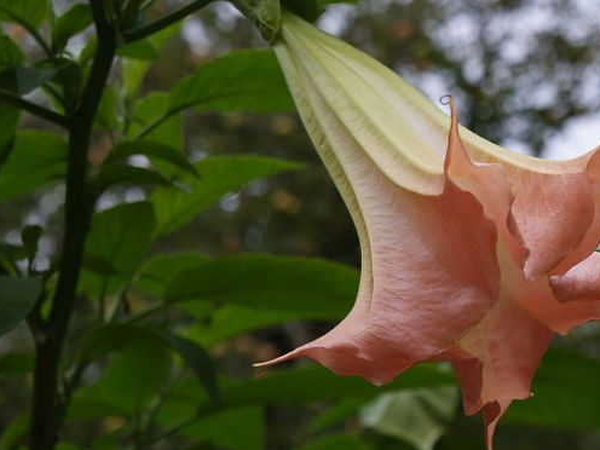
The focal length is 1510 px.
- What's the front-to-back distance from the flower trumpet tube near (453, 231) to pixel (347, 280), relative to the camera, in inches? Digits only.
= 11.8
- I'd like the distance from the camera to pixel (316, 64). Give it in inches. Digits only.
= 31.1
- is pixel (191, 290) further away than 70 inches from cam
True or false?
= false
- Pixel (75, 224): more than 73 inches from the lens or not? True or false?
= false
